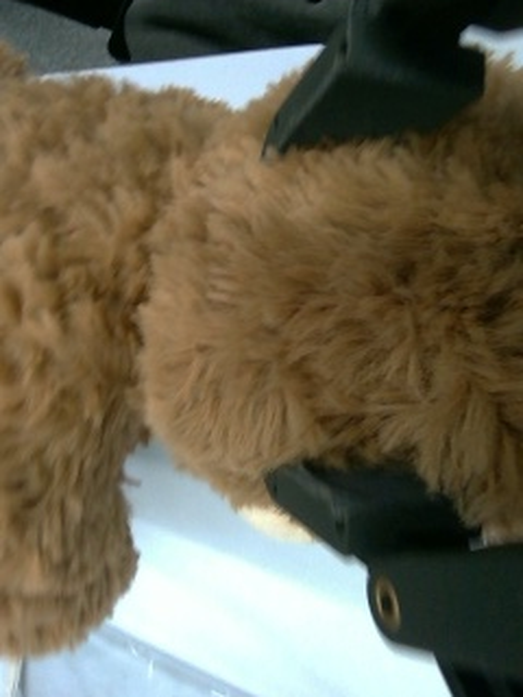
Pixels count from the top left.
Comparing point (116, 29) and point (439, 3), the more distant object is point (116, 29).
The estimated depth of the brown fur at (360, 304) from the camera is 0.08 meters.
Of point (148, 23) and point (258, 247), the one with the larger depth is point (148, 23).
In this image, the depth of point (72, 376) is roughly 0.12 meters.
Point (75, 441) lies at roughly 0.13 meters from the camera.
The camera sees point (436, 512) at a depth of 0.07 meters.
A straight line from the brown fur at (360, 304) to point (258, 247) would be 0.02 meters long.
